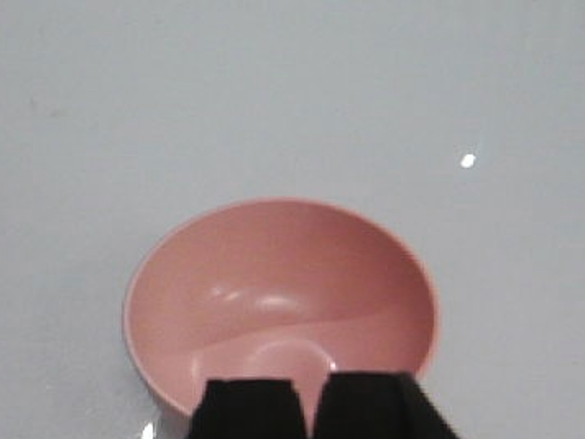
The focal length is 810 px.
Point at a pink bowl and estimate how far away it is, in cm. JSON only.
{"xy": [298, 291], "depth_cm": 40.0}
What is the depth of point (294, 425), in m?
0.101
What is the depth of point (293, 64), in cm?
59.7
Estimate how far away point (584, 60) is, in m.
0.614
